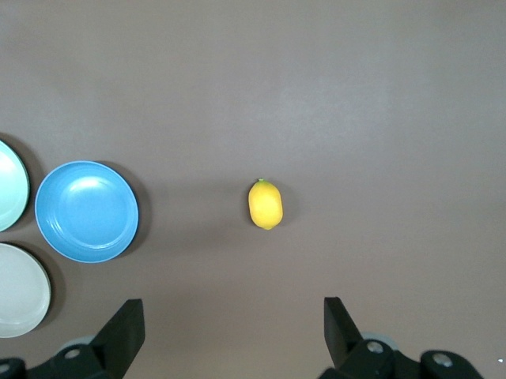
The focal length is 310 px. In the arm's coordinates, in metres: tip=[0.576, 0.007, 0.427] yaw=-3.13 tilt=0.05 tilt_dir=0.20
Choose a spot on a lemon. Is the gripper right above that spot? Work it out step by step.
Lemon: at (264, 199)
Going straight down, the gripper lands at: (256, 198)
Error right in the picture ≈ 0.014 m
Error up in the picture ≈ 0.000 m
Picture right, in the arm's axes = (cos(yaw), sin(yaw)) = (cos(-3.13), sin(-3.13)) = (-1.000, -0.012)
Picture up, in the arm's axes = (-sin(yaw), cos(yaw)) = (0.012, -1.000)
Move = error right · picture right + error up · picture up = 0.014 · (-1.000, -0.012) + 0.000 · (0.012, -1.000) = (-0.014, 0.000) m
Target = tip + move = (0.576, 0.007) + (-0.014, 0.000) = (0.562, 0.007) m
Length of the move = √((-0.014)² + 0.000²) = 0.014 m
Lined up (within 0.02 m)? 0.014 < 0.02, so yes
